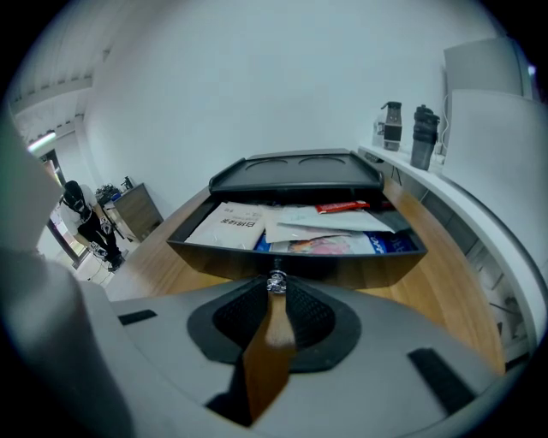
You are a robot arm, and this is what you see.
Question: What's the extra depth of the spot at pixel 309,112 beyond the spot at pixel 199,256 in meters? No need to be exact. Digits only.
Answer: 0.47

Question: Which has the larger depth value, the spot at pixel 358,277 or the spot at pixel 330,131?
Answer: spot at pixel 330,131

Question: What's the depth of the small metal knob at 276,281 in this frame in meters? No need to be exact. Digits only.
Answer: 0.10

